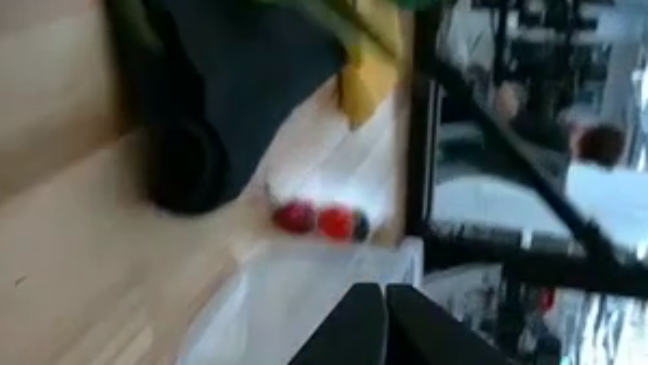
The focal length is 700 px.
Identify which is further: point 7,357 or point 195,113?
point 195,113

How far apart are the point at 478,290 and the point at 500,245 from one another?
0.06 m

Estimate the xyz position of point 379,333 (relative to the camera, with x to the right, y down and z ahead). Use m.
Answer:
(0.007, 0.018, 0.085)

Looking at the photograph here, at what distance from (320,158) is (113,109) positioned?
235mm

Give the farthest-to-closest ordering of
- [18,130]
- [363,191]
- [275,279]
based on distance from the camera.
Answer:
[363,191] > [275,279] > [18,130]

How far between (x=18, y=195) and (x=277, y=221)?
20.3 centimetres

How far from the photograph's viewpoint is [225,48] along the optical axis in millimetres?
275

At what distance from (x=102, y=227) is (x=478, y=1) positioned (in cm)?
56.2

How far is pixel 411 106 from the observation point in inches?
29.46

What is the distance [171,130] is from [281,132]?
143 mm

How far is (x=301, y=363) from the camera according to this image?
76mm

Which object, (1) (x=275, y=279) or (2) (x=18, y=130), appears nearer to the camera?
(2) (x=18, y=130)

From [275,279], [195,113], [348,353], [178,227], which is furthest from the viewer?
[275,279]

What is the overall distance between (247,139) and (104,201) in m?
0.06

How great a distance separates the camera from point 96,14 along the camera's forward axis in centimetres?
22.4

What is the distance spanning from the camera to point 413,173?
773 millimetres

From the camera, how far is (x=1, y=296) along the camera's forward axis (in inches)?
7.93

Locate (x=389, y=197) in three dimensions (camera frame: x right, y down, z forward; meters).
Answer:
(0.065, 0.015, 0.694)

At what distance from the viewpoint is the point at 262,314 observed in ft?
1.03

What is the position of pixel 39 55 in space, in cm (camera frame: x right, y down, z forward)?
(-8.2, -3.7, 20.2)

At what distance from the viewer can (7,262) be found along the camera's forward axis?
0.20 metres

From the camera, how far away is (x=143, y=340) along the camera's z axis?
277 mm

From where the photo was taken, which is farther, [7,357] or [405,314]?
[7,357]
